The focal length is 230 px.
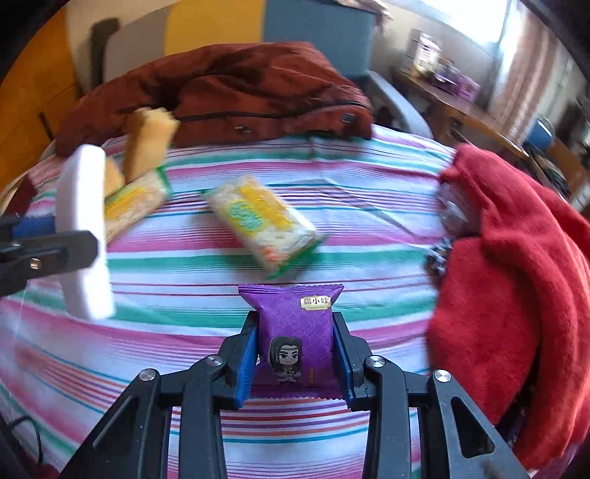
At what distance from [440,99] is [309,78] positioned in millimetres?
558

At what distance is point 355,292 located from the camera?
159 millimetres

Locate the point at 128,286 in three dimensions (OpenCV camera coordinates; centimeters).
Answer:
(-13.4, 2.2, 14.8)

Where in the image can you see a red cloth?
(516,287)

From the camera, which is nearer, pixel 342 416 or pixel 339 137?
pixel 342 416

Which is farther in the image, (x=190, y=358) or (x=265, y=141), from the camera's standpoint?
(x=265, y=141)

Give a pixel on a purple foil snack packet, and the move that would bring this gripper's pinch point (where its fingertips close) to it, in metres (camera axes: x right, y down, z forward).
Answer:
[295,332], offset (-0.001, -0.006, -0.036)

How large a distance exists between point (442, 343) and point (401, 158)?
0.754 ft

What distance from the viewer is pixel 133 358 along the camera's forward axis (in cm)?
11.9

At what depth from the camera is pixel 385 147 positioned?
0.857ft

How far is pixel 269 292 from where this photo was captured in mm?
106

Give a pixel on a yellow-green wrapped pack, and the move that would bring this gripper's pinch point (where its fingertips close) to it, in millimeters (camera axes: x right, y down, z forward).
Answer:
(261, 225), offset (-25, -61, 34)

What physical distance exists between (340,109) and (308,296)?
22.7 centimetres

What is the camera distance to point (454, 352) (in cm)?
11.7

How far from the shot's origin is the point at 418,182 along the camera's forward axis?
0.752 feet

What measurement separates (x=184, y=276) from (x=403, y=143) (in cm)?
32.8

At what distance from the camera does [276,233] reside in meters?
0.161

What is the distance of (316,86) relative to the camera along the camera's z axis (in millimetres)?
229

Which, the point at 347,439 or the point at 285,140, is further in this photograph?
the point at 285,140

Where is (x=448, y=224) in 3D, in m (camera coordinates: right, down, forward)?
(0.161, -0.036, 0.195)
